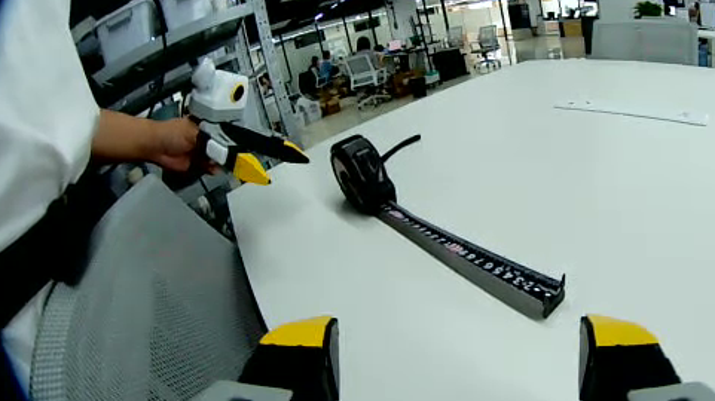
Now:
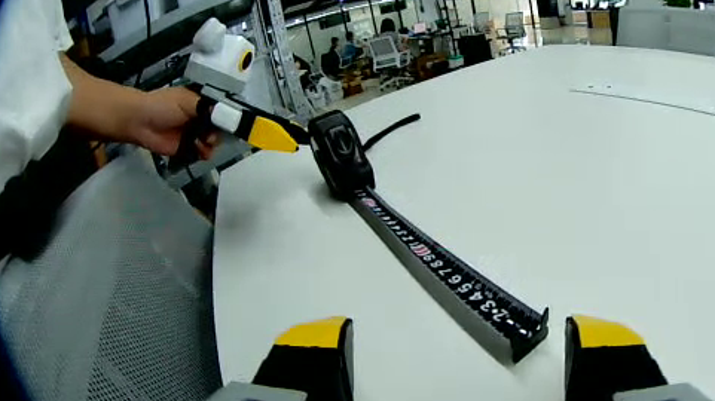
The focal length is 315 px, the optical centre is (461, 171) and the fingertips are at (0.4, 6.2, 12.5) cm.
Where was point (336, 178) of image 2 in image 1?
[363, 196]
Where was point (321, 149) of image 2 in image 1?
[348, 169]
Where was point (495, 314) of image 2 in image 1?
[525, 285]
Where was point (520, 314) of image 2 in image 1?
[544, 283]
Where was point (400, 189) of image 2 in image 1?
[415, 200]
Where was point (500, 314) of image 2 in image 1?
[528, 285]
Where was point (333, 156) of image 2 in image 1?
[361, 176]
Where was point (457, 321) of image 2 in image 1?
[495, 296]
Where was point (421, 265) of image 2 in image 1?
[459, 260]
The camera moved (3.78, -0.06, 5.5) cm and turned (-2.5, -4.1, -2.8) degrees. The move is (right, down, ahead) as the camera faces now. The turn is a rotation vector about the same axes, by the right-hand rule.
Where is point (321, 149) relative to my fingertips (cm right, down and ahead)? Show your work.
Same point in image 1: (348, 169)
Lens distortion: too large to triangulate
Estimated depth ≈ 29.6 cm
Right of the camera ≈ -14.2 cm
Down from the camera ≈ -2.3 cm
Offset = (right, down, depth) - fingertips = (-14.2, -2.3, 29.6) - (0.4, 6.2, 12.5) = (-14.6, -8.5, 17.1) cm
Between the fingers? no
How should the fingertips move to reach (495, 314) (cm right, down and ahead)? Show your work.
Same point in image 1: (525, 285)
Lens distortion: small
Without the rotation = (525, 285) rotated by (2.5, 4.1, 2.8) degrees = (542, 275)
Shift in x = 542 - 495 = 47 px
Pixels from centre = 542 - 461 = 81 px
Depth = (focal length × move right - pixels from centre × move ahead) / shift = (315 × 3.78 - 81 × 5.5) / 47 = (1190.7 - 445.5) / 47 = 745.2 / 47 = 15.9 cm
Right of the camera ≈ 1.8 cm
Down from the camera ≈ 7.7 cm
Offset = (right, down, depth) - fingertips = (1.8, 7.7, 15.9) - (0.4, 6.2, 12.5) = (1.4, 1.5, 3.4) cm
Between the fingers? no
